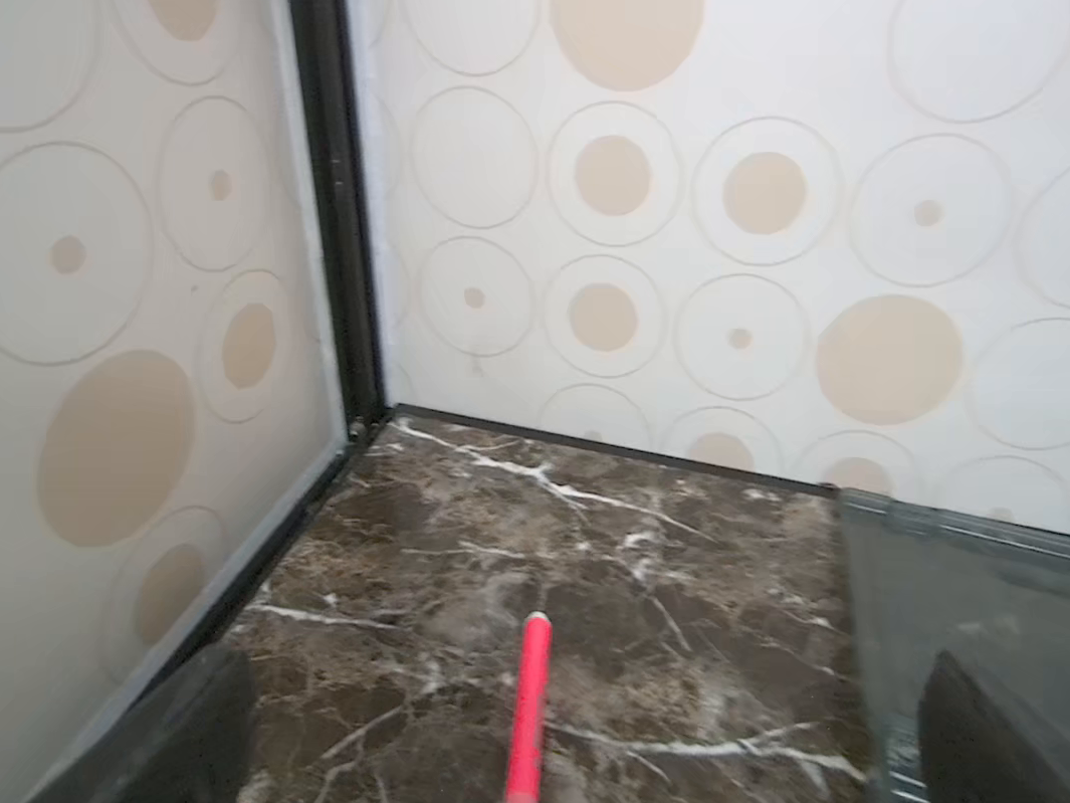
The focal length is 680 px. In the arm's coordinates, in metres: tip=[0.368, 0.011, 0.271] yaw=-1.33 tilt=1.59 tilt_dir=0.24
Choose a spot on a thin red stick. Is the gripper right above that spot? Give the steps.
Thin red stick: at (526, 745)
Going straight down, the gripper lands: below the image
Gap right in the image ≈ -0.010 m
Gap up in the image ≈ 0.157 m
Image right, in the arm's axes = (cos(yaw), sin(yaw)) = (cos(-1.33), sin(-1.33)) = (0.238, -0.971)
Image up, in the arm's axes = (-sin(yaw), cos(yaw)) = (0.971, 0.238)
Move = gap right · image right + gap up · image up = -0.010 · (0.238, -0.971) + 0.157 · (0.971, 0.238) = (0.150, 0.047) m
Goal = tip + move = (0.368, 0.011) + (0.150, 0.047) = (0.518, 0.058) m
Distance to move = √(0.150² + 0.047²) = 0.157 m
Lined up (within 0.02 m)? 0.157 ≥ 0.02, so no
